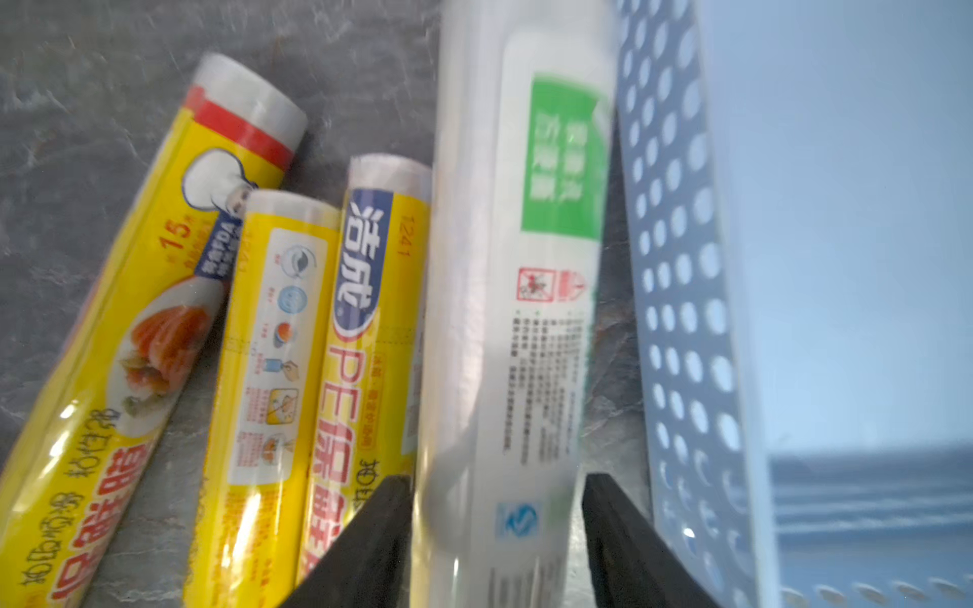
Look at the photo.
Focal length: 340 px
### The roll @ (x=92, y=429) sideways from the fingers: how far? [m]
left: 0.153

### Report the distance the roll @ (x=92, y=429) lies ahead of the fingertips along the gripper's heading. [m] Digits only.
0.034

